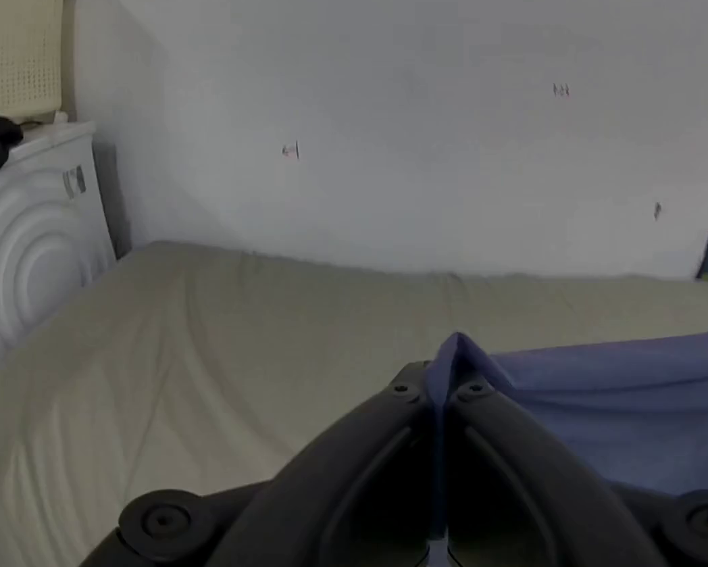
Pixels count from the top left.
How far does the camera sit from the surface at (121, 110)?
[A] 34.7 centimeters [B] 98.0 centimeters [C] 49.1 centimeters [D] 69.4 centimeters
B
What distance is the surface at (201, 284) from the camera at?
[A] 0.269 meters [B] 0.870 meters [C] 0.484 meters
B
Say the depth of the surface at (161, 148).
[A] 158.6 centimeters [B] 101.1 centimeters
B
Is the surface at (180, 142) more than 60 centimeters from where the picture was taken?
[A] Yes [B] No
A
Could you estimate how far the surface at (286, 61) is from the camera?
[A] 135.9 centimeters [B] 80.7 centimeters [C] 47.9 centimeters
B
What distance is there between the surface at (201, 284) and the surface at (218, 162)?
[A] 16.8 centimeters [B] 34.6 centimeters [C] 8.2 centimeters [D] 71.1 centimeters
B
